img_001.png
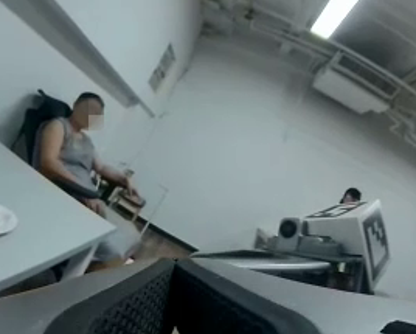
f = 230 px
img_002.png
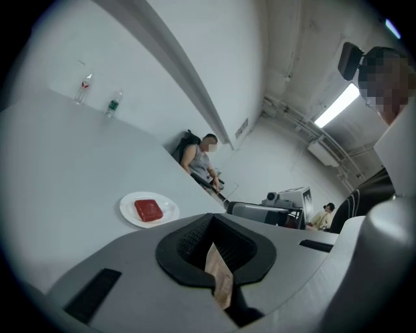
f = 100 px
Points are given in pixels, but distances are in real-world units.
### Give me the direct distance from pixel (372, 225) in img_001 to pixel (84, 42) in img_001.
roughly 179 centimeters

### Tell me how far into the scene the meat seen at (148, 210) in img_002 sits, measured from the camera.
roughly 21 centimeters

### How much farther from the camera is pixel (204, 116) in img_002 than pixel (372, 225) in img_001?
120 centimeters

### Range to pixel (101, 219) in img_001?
roughly 73 centimeters

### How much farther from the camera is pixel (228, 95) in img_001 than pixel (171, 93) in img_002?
255 centimeters

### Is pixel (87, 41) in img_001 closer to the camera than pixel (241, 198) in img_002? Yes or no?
yes

